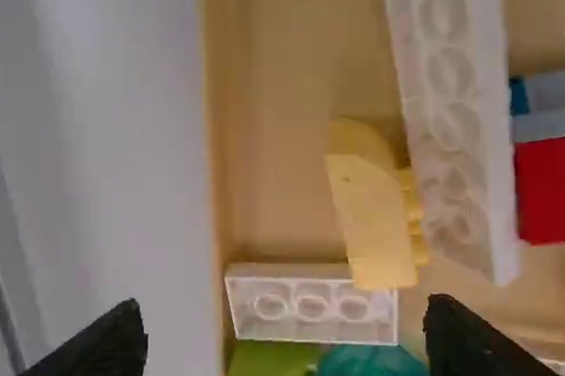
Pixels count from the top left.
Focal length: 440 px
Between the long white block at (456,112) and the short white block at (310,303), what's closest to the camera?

long white block

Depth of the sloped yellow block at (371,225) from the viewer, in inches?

5.2

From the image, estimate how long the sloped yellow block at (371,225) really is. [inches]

2.2

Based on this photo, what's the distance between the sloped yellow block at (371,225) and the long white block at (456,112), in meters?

0.042

